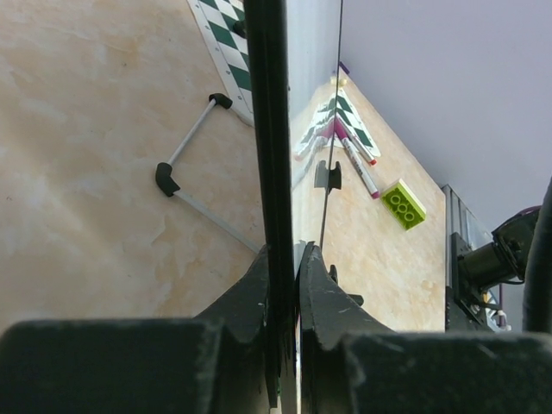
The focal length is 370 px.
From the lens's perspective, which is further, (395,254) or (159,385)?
(395,254)

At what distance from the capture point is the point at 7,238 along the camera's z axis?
0.608ft

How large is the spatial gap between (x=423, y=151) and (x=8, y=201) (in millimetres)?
820

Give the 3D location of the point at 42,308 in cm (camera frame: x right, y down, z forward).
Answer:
(-11.2, 4.9, 18.0)

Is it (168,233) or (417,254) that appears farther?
(417,254)

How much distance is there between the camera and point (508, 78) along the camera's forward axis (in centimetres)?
72.6

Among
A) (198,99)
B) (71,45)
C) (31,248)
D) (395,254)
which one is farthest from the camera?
(395,254)

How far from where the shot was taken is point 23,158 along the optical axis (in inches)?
8.35

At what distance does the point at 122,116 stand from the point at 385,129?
0.593m

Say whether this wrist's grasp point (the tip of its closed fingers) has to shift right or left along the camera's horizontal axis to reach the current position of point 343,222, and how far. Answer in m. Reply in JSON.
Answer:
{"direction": "right", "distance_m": 0.074}

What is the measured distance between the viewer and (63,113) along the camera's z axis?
9.71 inches

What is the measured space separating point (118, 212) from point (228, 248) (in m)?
0.083

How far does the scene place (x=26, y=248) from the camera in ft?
0.618

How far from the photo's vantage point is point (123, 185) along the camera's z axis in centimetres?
24.9

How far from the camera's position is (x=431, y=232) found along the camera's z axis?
0.612 metres

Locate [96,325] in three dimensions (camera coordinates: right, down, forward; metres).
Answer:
(-0.017, 0.011, 0.035)

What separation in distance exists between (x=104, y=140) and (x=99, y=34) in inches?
4.54

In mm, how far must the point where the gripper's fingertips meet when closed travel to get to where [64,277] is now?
123

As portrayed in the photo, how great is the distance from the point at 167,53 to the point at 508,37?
67.0 centimetres

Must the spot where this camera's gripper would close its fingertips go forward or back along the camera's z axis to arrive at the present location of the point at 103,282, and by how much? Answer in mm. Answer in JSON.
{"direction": "forward", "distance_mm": 57}

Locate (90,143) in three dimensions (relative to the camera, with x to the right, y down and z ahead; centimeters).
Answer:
(-12.2, -4.2, 24.8)

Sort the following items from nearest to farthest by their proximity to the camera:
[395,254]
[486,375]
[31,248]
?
1. [486,375]
2. [31,248]
3. [395,254]

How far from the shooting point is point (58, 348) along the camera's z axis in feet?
0.109

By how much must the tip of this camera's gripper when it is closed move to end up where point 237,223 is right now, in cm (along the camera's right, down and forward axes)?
(-3.5, -0.6, 15.5)

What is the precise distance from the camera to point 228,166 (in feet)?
1.099

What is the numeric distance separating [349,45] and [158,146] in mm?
654

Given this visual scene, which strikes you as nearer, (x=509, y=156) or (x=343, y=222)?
(x=343, y=222)
